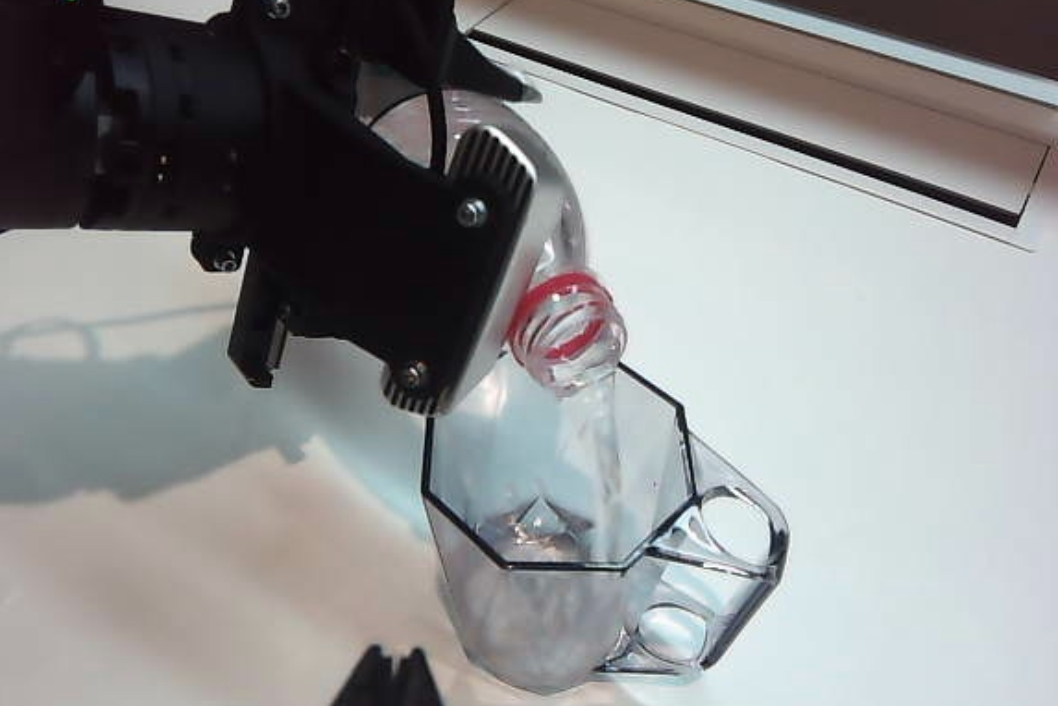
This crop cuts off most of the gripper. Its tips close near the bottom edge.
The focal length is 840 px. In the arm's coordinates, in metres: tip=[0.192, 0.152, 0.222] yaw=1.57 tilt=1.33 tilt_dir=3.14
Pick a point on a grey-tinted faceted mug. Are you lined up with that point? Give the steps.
Grey-tinted faceted mug: at (580, 583)
Where the gripper would land if lowered straight down: below the picture
Offset right in the picture ~ 0.038 m
Offset up in the picture ~ 0.072 m
Picture right, in the arm's axes = (cos(yaw), sin(yaw)) = (cos(1.57), sin(1.57)) = (0.001, 1.000)
Picture up, in the arm's axes = (-sin(yaw), cos(yaw)) = (-1.000, 0.001)
Move = offset right * picture right + offset up * picture up = 0.038 * (0.001, 1.000) + 0.072 * (-1.000, 0.001) = (-0.072, 0.038) m
Goal = tip + move = (0.192, 0.152) + (-0.072, 0.038) = (0.120, 0.190) m
Distance to move = sqrt((-0.072)**2 + 0.038**2) = 0.081 m
Lined up (within 0.02 m)? 0.081 >= 0.02, so no
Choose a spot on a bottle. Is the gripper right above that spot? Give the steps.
Bottle: at (567, 333)
Where the gripper would land if lowered straight down: below the picture
Offset right in the picture ~ 0.032 m
Offset up in the picture ~ 0.121 m
Picture right, in the arm's axes = (cos(yaw), sin(yaw)) = (cos(1.57), sin(1.57)) = (0.001, 1.000)
Picture up, in the arm's axes = (-sin(yaw), cos(yaw)) = (-1.000, 0.001)
Move = offset right * picture right + offset up * picture up = 0.032 * (0.001, 1.000) + 0.121 * (-1.000, 0.001) = (-0.121, 0.032) m
Goal = tip + move = (0.192, 0.152) + (-0.121, 0.032) = (0.071, 0.184) m
Distance to move = sqrt((-0.121)**2 + 0.032**2) = 0.125 m
Lined up (within 0.02 m)? 0.125 >= 0.02, so no
